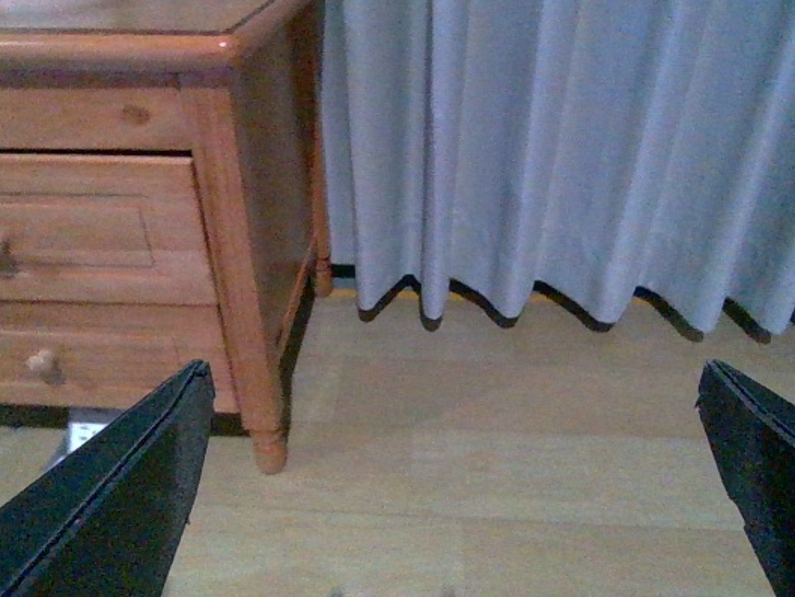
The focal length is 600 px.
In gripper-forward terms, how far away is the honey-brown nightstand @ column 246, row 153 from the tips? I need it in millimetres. Close to 383 mm.
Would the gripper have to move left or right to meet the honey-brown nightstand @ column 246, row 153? left
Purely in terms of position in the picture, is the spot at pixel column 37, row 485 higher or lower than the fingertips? The spot at pixel column 37, row 485 is lower in the picture.
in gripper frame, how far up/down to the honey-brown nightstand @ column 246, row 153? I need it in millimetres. It's 106 mm down.
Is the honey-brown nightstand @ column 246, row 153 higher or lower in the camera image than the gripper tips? The honey-brown nightstand @ column 246, row 153 is higher in the camera image.
